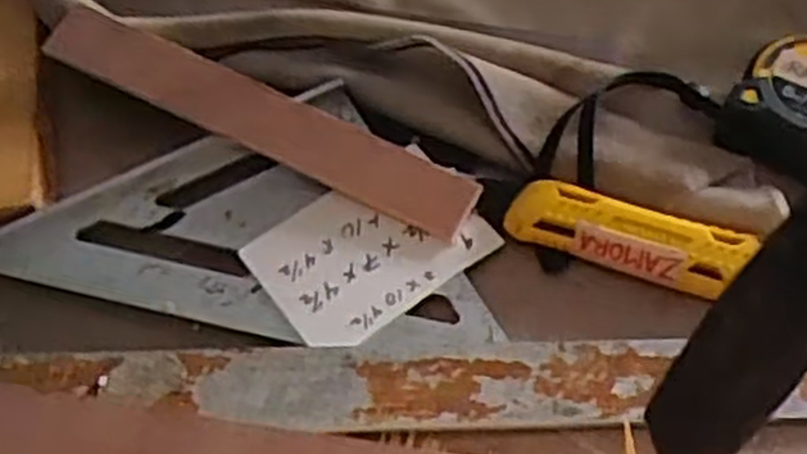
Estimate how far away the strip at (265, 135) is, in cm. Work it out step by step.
Edge pixels: (56, 26), (467, 217)
True size ≈ 20.8 cm
Size in pixels = sqrt((467 - 56)^2 + (217 - 26)^2) = 453 px
Focal length ≈ 970 px
Depth = focal length * true size / size in pixels = 970 * 20.8 / 453 = 44.5 cm
